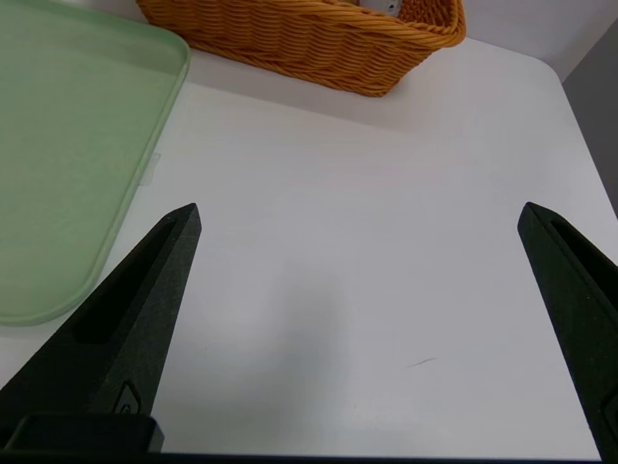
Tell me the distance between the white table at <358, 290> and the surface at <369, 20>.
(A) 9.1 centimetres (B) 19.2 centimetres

(B)

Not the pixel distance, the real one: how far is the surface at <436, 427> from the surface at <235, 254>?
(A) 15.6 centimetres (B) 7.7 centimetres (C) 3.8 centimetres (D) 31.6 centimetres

(A)

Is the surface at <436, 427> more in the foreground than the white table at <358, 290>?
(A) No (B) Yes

(B)

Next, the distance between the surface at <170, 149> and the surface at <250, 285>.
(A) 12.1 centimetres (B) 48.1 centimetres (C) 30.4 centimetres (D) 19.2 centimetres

(A)

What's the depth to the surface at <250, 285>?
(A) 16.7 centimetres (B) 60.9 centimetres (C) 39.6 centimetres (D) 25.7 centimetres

(D)

